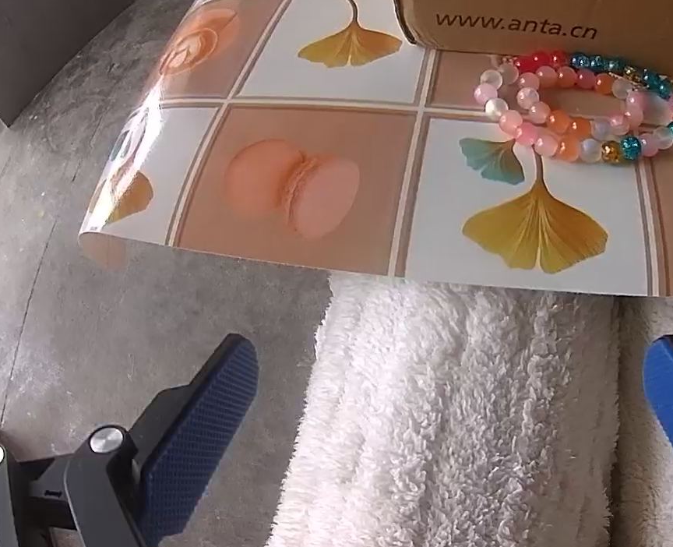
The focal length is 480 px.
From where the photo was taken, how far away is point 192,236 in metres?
0.197

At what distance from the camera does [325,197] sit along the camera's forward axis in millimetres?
190

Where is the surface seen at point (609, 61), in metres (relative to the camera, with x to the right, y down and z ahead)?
(0.123, -0.097, 0.179)

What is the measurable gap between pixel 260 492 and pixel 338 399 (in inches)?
17.99

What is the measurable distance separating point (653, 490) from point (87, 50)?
147.9 centimetres

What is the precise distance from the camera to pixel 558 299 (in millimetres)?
185

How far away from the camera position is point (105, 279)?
2.593 feet

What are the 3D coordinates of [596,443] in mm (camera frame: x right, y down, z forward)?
(110, 80, 181)

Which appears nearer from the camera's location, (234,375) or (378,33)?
(234,375)

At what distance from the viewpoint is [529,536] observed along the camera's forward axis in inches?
6.18

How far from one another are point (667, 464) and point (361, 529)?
13.7 cm

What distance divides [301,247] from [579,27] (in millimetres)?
155

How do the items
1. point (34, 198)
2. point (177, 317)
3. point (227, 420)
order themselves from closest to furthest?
point (227, 420), point (177, 317), point (34, 198)

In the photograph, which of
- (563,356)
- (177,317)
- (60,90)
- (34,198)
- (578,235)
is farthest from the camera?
(60,90)

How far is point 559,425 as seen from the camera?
6.79 inches

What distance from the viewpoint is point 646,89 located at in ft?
0.571

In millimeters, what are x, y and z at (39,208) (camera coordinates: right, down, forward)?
(-676, -116, 920)

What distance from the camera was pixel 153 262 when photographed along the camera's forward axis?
781mm

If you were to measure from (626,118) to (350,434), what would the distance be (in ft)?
0.585

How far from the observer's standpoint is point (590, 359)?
7.23 inches

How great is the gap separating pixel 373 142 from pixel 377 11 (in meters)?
0.097

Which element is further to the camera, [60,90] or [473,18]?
[60,90]

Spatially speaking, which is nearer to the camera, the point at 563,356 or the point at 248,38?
the point at 563,356
